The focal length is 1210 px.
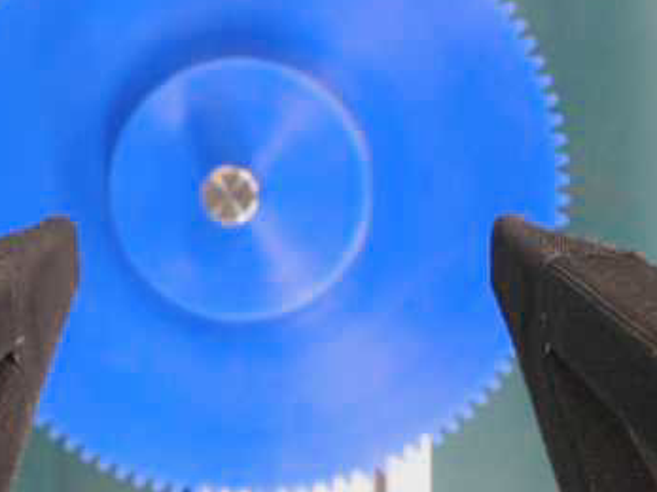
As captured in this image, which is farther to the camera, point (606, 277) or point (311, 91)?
point (311, 91)

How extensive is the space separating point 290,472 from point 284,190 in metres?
0.07

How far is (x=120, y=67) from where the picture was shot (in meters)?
0.27

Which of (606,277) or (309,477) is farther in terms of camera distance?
(309,477)

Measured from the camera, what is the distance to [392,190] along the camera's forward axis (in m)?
0.27

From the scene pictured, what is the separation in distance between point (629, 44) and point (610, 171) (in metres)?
0.03

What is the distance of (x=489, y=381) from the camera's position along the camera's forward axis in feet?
0.92

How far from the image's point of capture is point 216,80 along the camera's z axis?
10.48 inches

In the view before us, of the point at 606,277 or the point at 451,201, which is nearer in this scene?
the point at 606,277

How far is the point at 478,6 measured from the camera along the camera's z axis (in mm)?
271

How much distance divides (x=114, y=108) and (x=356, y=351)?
78 millimetres

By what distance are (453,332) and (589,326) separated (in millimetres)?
153

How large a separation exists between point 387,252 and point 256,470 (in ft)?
0.20

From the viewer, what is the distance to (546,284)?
14.0 cm

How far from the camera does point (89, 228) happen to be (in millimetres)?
275

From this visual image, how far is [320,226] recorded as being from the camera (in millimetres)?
270

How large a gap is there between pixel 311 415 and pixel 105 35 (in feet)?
0.33

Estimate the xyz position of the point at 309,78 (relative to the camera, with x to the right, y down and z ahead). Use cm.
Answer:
(-0.4, -3.7, 26.8)

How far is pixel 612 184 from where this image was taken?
1.071ft

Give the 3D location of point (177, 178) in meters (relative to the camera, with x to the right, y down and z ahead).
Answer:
(-0.034, -0.015, 0.267)

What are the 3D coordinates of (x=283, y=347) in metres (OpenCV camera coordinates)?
(-0.010, 0.023, 0.278)
